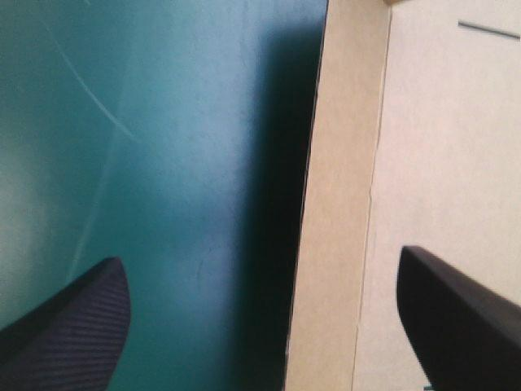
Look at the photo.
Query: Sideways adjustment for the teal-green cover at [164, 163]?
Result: left: 6.1 centimeters
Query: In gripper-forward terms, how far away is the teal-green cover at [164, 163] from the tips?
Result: about 14.8 centimeters
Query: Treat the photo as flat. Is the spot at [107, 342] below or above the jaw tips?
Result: below
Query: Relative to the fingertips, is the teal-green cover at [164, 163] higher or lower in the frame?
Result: higher
